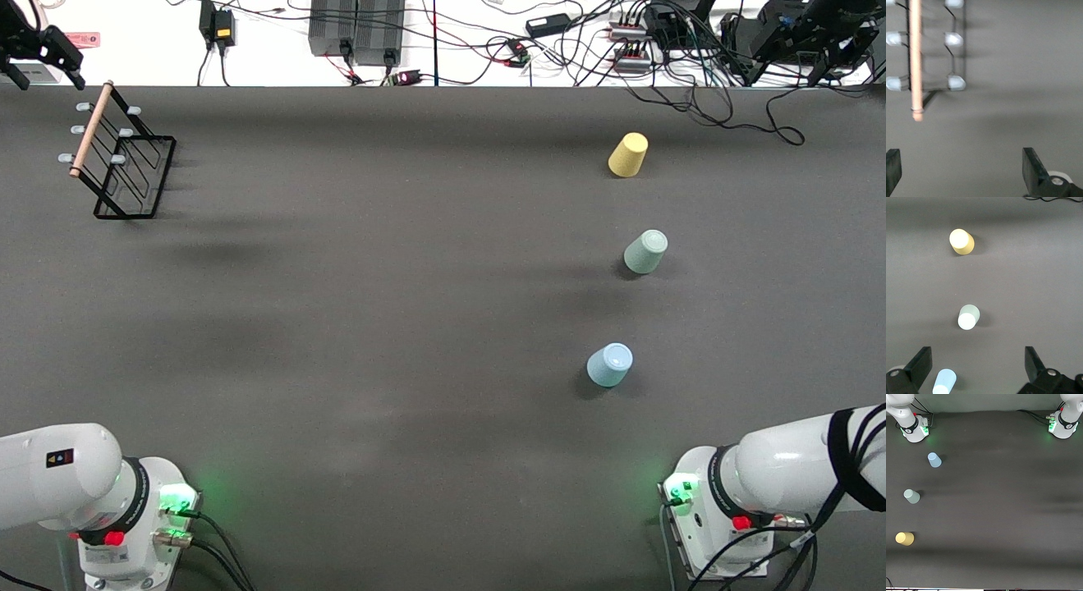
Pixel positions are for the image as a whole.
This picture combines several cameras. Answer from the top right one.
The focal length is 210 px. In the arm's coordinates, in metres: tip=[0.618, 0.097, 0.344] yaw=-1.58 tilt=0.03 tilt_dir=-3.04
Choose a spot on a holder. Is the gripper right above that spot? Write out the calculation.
Holder: at (927, 43)
Spot straight below the gripper: (970, 91)
Gap right in the image ≈ -0.099 m
Gap up in the image ≈ 0.117 m
Image right, in the arm's axes = (cos(yaw), sin(yaw)) = (cos(-1.58), sin(-1.58)) = (-0.009, -1.000)
Image up, in the arm's axes = (-sin(yaw), cos(yaw)) = (1.000, -0.009)
Move = gap right * image right + gap up * image up = -0.099 * (-0.009, -1.000) + 0.117 * (1.000, -0.009) = (0.118, 0.098) m
Target = tip + move = (0.618, 0.097) + (0.118, 0.098) = (0.736, 0.195) m
Distance to move = sqrt(0.118^2 + 0.098^2) = 0.153 m
Lined up (within 0.02 m)? 0.153 >= 0.02, so no
